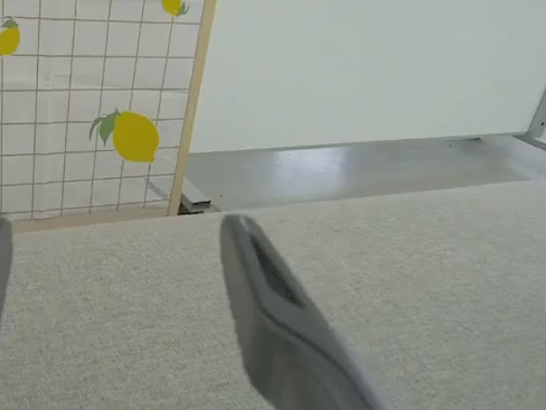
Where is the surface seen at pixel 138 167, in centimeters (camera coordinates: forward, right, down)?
(89.2, -21.5, -6.3)

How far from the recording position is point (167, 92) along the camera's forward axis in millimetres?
853

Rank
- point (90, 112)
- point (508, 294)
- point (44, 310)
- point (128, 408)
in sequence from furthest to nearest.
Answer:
point (90, 112), point (508, 294), point (44, 310), point (128, 408)

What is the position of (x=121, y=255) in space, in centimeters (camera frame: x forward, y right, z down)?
(30.4, -8.3, 2.9)

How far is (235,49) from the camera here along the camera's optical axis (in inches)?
43.05

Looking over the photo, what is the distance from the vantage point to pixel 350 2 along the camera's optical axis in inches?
47.06

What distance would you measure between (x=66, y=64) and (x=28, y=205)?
0.770 ft

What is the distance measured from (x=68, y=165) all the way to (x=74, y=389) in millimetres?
665

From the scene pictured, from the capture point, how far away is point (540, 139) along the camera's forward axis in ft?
5.872

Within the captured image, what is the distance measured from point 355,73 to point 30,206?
0.787 m

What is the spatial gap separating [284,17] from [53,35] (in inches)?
21.05

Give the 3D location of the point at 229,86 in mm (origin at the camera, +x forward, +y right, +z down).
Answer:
(1132, -85, -238)

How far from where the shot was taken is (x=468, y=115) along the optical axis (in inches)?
63.22

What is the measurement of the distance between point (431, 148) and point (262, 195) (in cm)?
63.6

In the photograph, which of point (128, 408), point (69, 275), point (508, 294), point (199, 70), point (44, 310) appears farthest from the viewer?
point (199, 70)

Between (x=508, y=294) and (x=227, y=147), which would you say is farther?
(x=227, y=147)

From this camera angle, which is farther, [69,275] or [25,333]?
[69,275]

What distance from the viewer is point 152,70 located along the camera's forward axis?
81.9cm

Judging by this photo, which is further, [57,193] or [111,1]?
[57,193]

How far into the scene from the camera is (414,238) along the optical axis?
0.414 meters

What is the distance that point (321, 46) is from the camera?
1210 mm

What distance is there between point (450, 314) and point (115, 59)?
60.6cm

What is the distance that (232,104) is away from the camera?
3.792 ft
